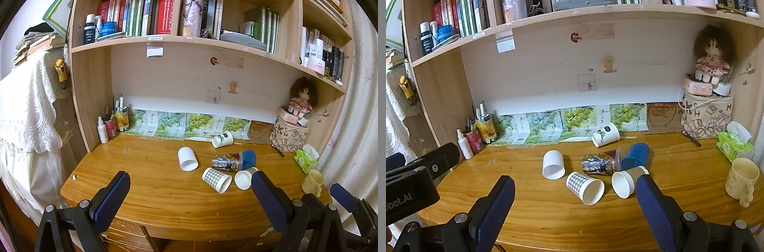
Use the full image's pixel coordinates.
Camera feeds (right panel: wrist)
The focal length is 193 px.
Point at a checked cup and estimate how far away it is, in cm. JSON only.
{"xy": [585, 187], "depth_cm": 43.8}
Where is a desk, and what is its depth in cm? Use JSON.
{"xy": [542, 221], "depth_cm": 43.3}
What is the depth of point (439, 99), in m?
0.61
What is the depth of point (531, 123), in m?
0.86
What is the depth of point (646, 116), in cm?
77.7
